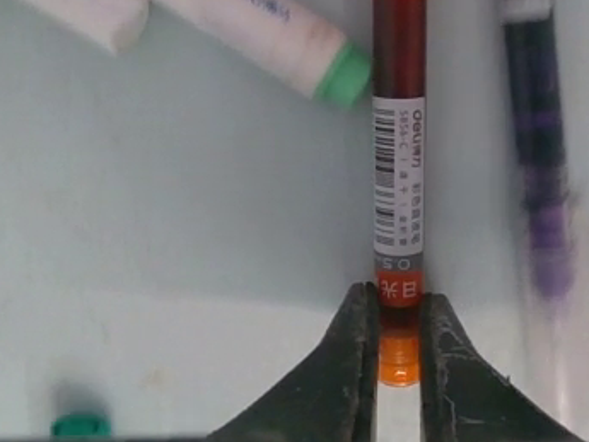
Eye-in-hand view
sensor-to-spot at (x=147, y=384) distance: 16.5 centimeters.
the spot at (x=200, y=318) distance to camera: 15.8 centimeters.
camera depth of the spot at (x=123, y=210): 15.3 centimeters.
